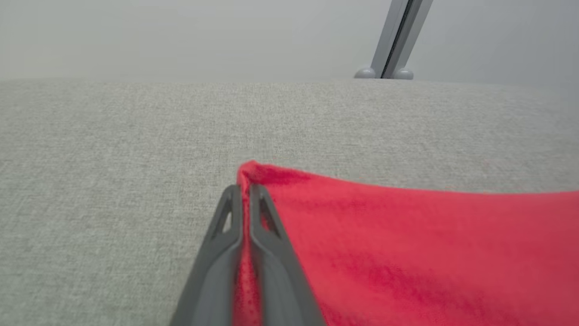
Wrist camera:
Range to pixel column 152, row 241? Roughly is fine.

Approximately 0.13 m

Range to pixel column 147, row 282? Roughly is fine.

Approximately 0.12 m

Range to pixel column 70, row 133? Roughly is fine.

Approximately 0.19 m

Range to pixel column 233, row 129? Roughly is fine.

Approximately 0.20 m

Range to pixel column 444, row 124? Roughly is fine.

Approximately 0.23 m

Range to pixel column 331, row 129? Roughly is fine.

Approximately 0.21 m

